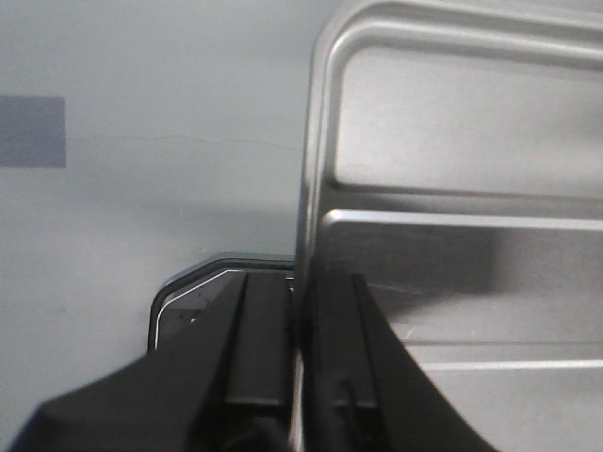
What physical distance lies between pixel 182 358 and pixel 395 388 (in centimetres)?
3.4

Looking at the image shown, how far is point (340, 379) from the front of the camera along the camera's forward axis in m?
0.073

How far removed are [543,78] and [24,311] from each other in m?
0.942

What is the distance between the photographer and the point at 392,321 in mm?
134

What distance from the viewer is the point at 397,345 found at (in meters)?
0.083

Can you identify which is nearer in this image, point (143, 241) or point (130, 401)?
point (130, 401)

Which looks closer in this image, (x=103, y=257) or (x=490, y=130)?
(x=490, y=130)

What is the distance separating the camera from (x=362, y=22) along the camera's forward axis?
0.383ft

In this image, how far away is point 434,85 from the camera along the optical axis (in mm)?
133

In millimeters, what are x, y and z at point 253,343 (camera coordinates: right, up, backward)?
(-7, -25, -85)

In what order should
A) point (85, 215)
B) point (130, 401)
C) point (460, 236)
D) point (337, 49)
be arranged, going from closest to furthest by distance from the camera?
point (130, 401) → point (337, 49) → point (460, 236) → point (85, 215)

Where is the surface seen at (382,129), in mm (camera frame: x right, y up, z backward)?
(26, 22, -132)

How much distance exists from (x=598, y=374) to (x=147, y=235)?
811 millimetres

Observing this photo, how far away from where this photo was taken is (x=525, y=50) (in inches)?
5.12

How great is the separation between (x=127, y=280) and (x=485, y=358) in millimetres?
812

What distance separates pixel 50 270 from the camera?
0.863 meters

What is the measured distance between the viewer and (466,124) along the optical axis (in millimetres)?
140

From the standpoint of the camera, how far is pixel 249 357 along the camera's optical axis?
81 mm

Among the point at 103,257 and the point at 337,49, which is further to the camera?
the point at 103,257

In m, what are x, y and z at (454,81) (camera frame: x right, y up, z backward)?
(0.047, 0.036, -0.133)

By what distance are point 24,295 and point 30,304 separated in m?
0.021

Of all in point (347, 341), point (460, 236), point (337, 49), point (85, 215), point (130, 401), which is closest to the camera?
point (130, 401)

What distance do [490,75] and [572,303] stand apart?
81mm
